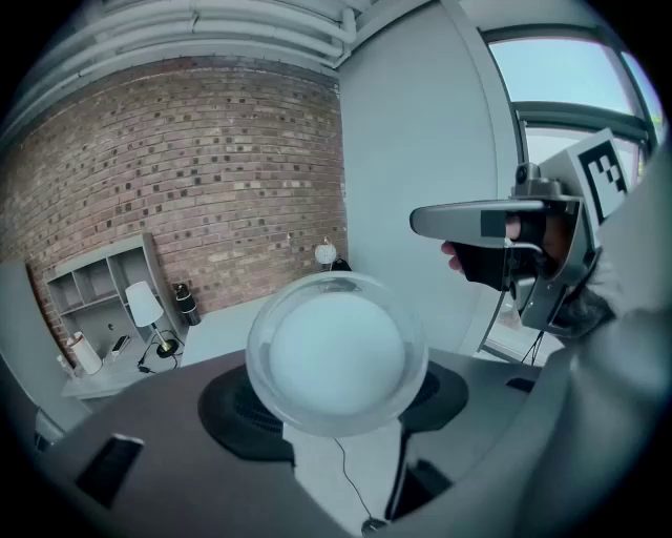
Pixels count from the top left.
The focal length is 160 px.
Q: please estimate depth for the spot at pixel (355, 170)
Answer in centimeters. A rough figure will do. Format: JSON
A: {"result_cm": 110}
Q: From this vantage point, how far off is the spot at pixel (298, 166), in centimeters? A rough figure will do. Format: JSON
A: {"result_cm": 97}
Q: Work out how far the spot at pixel (270, 226) is from the camera's viewpoint. Answer in centimeters. A rough figure will do. Format: JSON
A: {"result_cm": 97}
Q: I need to know which is nearer the camera, the spot at pixel (436, 154) or the spot at pixel (400, 220). Format: JSON
A: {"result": "spot at pixel (436, 154)"}
